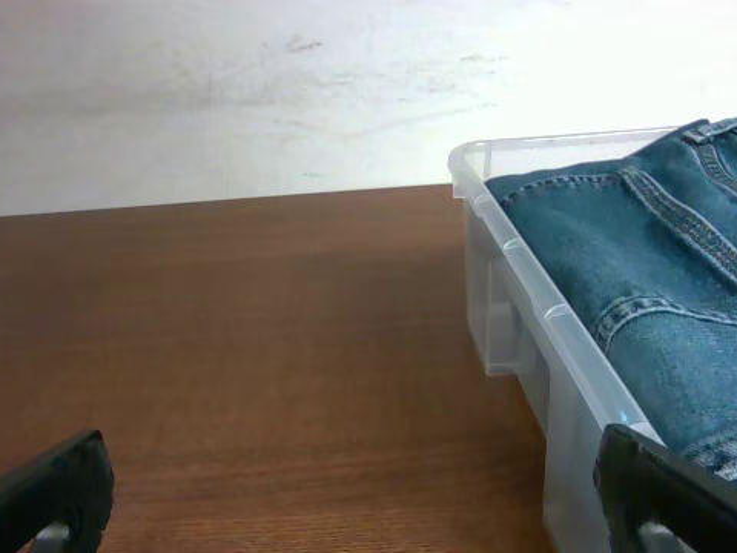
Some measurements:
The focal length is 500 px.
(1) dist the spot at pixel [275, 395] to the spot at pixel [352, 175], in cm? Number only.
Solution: 35.1
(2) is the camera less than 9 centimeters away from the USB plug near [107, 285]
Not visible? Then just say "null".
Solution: null
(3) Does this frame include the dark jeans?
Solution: yes
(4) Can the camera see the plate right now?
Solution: no
